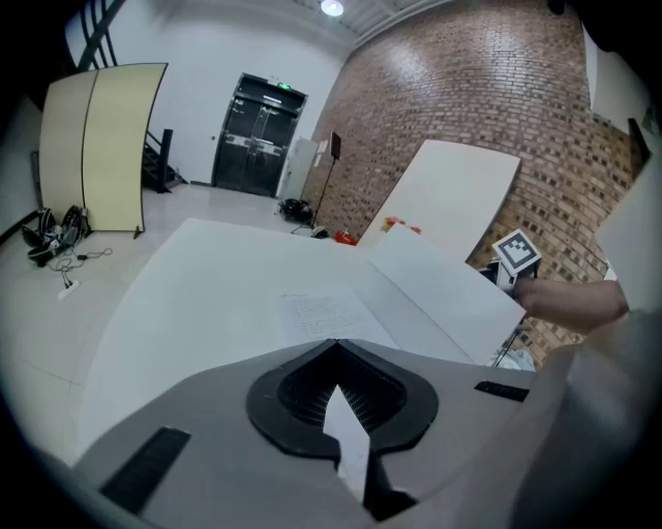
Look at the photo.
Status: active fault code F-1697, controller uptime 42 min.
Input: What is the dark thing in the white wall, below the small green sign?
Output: It is a dark set of double doors.
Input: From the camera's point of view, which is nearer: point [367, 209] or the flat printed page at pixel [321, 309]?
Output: the flat printed page at pixel [321, 309]
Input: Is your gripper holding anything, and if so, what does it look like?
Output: Nothing is clearly being held
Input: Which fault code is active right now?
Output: F-1697
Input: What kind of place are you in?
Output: I'm in a large indoor room with a brick wall, a white wall and a pale floor.
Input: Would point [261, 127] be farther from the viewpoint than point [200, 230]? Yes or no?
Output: yes
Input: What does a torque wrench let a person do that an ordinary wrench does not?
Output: It lets them tighten a fastener to a chosen torque.
